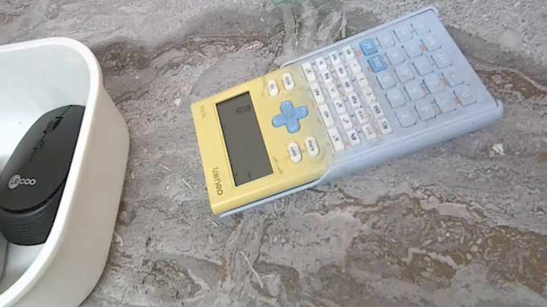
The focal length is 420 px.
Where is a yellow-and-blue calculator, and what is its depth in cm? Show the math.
Position in the image: (386, 93)
Opposite edges: (201, 155), (468, 63)
Apparent size = √((468 - 201)² + (155 - 63)²) = 282 px
Physical size ≈ 16.3 cm
Distance from the camera = focal length · physical size / apparent size = 420 · 16.3 / 282 = 24.3 cm
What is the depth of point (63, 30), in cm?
38.9
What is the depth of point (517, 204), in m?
0.21
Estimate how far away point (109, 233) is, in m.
0.26
